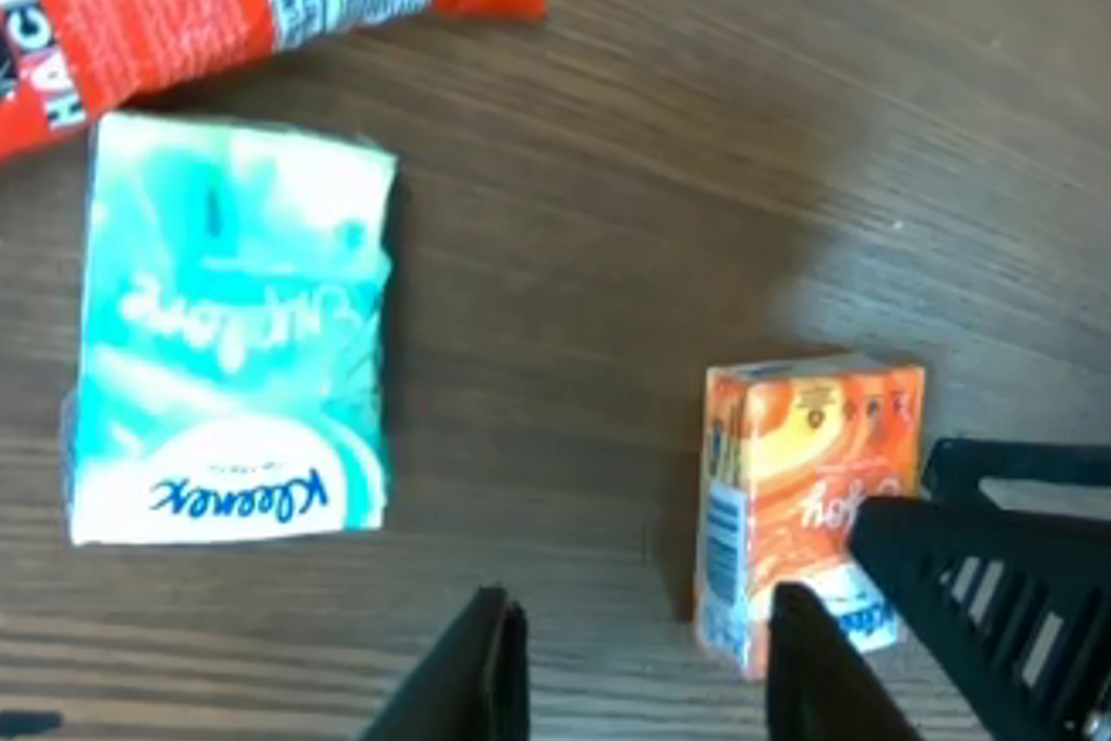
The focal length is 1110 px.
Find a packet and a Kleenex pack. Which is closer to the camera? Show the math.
Packet: at (817, 423), depth ≈ 26.4 cm
Kleenex pack: at (225, 406), depth ≈ 18.7 cm
Comparison: 18.7 < 26.4
Closer: Kleenex pack
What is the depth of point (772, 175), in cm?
28.0
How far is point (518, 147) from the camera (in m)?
0.244
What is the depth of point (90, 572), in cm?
21.0
